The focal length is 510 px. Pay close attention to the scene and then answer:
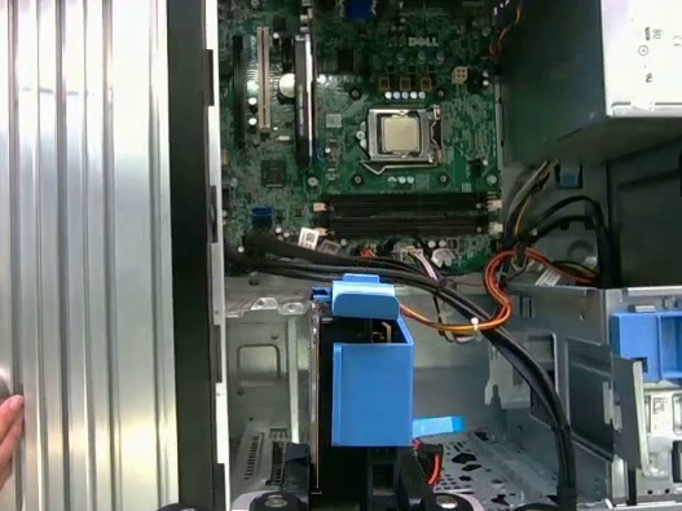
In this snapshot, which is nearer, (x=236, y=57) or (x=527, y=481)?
(x=527, y=481)

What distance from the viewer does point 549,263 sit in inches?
16.16

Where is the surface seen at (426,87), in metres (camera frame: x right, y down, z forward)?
(0.073, -0.144, 0.443)

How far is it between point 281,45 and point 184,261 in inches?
9.66

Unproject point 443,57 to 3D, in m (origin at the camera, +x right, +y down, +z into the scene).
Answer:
(0.088, -0.170, 0.444)

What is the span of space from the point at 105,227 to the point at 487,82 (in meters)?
0.35

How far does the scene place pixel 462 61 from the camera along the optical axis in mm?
453

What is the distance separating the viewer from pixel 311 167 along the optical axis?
434mm

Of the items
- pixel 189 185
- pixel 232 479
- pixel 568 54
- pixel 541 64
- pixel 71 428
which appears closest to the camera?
pixel 189 185

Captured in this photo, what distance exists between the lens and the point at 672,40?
32.1 cm

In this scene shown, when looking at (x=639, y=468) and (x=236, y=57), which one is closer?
(x=639, y=468)

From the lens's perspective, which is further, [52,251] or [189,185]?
[52,251]

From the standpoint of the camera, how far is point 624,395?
0.29 meters

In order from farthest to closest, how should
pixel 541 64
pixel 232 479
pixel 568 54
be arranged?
pixel 541 64 → pixel 568 54 → pixel 232 479

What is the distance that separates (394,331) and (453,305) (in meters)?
0.26

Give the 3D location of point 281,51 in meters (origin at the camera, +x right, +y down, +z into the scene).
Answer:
(-0.050, -0.173, 0.432)

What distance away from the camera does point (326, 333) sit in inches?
5.08

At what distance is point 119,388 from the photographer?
42.7 cm

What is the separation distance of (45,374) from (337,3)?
40.3 cm

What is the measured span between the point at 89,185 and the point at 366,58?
0.26m

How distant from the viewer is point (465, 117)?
45.1cm

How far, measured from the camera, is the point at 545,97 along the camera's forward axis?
38.9 centimetres

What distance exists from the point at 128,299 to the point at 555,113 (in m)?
0.37
